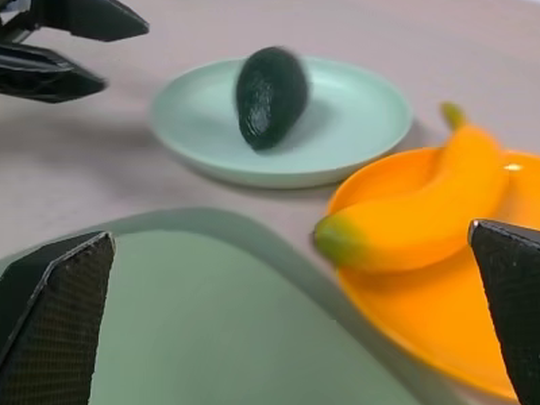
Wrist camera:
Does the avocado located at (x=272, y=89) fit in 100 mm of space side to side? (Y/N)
Y
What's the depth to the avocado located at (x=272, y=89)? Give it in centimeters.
Approximately 36.1 cm
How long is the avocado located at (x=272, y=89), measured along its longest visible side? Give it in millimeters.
Approximately 72 mm
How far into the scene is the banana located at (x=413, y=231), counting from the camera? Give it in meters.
Approximately 0.252 m
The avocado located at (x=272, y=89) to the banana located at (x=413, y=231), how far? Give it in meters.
Approximately 0.155 m
